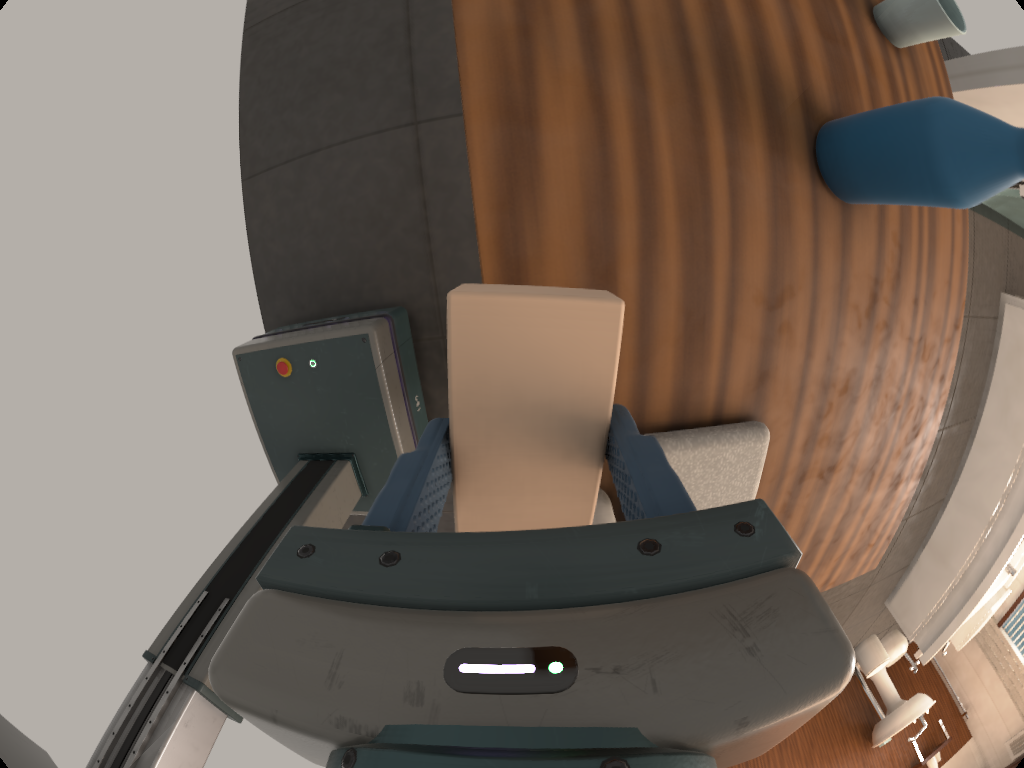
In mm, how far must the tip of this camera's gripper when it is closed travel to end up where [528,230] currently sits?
135

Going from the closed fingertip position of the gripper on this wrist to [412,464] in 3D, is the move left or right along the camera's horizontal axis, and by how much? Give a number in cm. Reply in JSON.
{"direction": "left", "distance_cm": 4.1}

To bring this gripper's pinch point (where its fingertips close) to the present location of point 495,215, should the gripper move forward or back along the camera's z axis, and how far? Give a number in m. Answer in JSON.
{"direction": "forward", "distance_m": 0.063}

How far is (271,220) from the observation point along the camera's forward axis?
0.92 metres

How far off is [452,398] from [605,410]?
55mm

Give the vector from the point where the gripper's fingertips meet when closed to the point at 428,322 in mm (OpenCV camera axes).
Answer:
(-235, -189, 855)

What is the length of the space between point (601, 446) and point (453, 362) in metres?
0.06

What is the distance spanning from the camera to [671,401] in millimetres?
266

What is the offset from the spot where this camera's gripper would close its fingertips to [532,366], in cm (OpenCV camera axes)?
(0.0, -2.7, -3.2)

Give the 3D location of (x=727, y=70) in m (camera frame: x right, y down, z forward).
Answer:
(0.152, -0.221, 0.174)

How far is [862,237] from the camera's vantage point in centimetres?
20.6

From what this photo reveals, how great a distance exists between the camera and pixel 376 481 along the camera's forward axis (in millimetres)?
905

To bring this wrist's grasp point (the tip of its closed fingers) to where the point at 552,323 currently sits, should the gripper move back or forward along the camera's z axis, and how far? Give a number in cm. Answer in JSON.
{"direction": "back", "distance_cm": 3.8}

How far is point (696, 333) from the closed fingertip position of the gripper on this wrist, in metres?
0.16

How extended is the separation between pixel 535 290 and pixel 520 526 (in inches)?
3.82

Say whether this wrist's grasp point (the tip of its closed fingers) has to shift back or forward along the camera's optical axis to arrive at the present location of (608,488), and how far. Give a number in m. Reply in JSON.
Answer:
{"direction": "forward", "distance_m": 0.134}

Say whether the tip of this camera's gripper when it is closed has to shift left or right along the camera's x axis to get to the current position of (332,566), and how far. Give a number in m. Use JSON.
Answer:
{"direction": "left", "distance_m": 0.043}

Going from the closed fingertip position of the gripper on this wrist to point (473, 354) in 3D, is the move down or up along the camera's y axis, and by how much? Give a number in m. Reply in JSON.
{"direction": "up", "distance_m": 0.031}

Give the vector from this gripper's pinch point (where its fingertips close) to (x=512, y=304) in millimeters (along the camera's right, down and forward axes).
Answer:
(-7, -47, -39)

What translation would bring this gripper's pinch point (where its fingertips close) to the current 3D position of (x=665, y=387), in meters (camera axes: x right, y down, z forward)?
(0.105, -0.018, 0.100)
